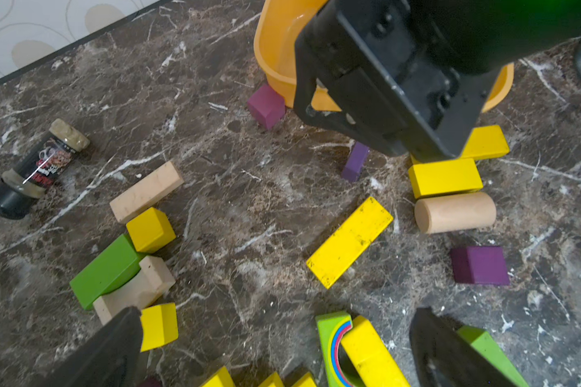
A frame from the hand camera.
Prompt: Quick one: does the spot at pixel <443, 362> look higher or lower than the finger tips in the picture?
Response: lower

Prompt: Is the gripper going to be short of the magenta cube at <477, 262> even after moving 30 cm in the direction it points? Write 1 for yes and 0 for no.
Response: 0

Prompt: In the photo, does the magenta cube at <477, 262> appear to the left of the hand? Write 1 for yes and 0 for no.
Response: 0

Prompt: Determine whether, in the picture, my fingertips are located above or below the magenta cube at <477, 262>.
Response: below

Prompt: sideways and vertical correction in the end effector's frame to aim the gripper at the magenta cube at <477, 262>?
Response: 17.0 cm to the right, then 8.6 cm down

